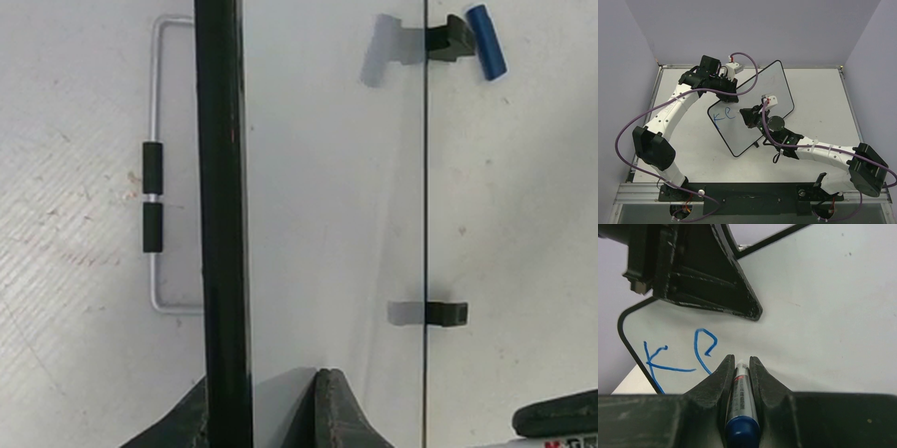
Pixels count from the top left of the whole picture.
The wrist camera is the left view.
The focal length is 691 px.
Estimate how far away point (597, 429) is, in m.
0.151
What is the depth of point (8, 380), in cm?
34.7
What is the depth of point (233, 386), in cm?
9.8
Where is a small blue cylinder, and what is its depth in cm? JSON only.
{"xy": [487, 42], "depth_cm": 39.2}
